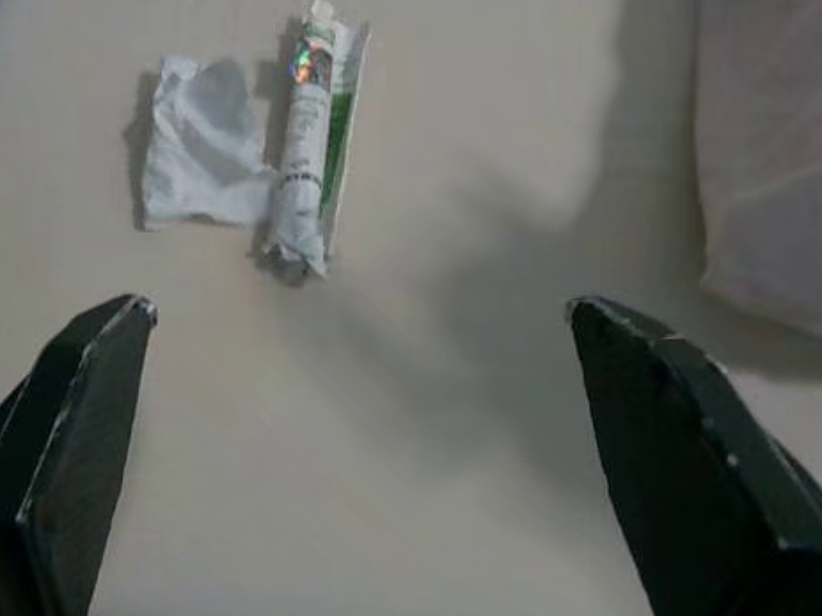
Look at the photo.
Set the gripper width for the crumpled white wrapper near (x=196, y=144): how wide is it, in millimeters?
51

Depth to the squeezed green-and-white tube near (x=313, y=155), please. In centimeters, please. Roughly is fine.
33

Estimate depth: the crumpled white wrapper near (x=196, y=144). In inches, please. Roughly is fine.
13

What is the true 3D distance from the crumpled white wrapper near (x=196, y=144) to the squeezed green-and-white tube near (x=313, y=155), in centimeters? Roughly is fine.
5

